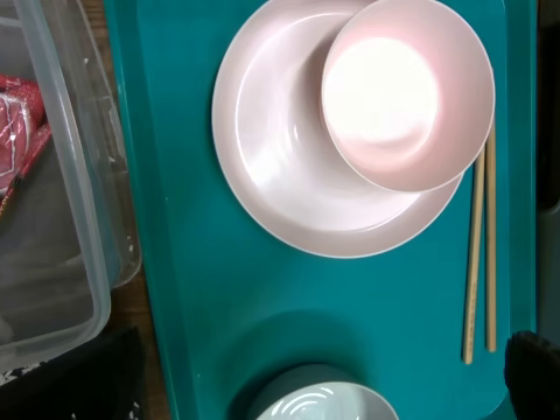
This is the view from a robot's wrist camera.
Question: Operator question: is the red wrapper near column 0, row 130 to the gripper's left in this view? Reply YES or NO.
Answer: YES.

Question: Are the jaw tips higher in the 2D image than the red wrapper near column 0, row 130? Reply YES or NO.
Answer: NO.

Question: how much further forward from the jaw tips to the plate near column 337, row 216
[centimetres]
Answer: It's 17.7 cm.

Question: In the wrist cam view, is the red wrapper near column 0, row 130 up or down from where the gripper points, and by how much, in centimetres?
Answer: Target offset 2.2 cm up.

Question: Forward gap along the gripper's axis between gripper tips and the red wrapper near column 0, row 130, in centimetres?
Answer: Estimated 13.3 cm.

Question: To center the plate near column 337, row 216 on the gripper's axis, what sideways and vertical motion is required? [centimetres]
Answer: Go 0.9 cm right and 5.3 cm down.

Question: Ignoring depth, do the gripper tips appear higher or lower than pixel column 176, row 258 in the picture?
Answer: In the picture, the gripper tips appear lower than pixel column 176, row 258.

